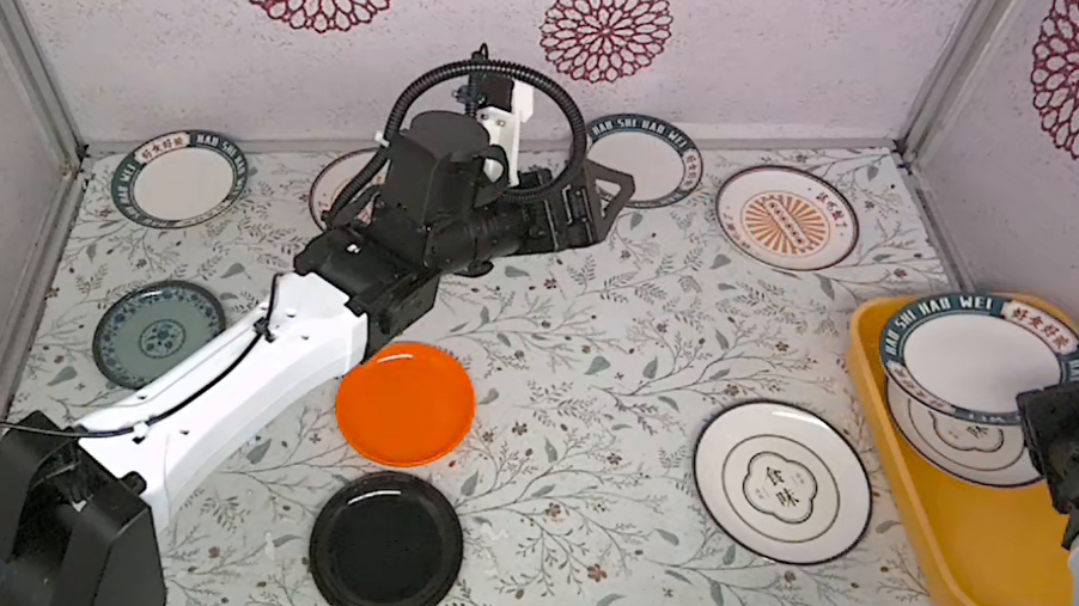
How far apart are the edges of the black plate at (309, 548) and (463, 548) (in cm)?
14.9
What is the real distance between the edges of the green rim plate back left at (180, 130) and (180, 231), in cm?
16.4
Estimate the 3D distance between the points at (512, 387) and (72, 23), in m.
0.712
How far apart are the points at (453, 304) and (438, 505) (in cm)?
26.4
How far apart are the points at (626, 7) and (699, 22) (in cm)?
9.8
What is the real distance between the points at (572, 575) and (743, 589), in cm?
16.5
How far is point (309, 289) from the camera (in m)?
0.570
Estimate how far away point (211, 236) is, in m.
1.146
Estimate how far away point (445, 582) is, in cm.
84.8
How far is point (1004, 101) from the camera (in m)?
1.100
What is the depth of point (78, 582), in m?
0.441
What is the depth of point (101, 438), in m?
0.467
